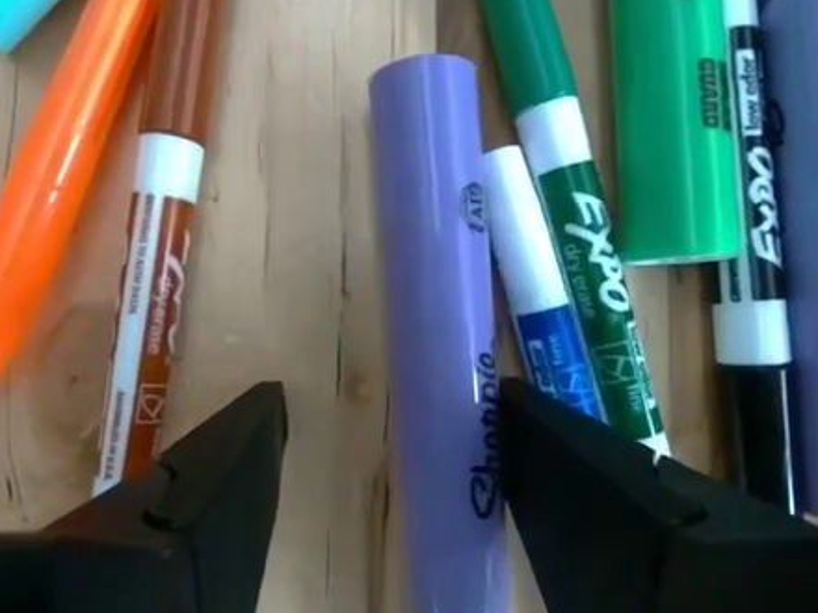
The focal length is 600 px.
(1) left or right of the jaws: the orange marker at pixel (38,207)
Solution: left
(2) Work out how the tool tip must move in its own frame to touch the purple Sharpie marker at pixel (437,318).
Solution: right: 0.005 meters, up: 0.020 meters, back: 0.010 meters
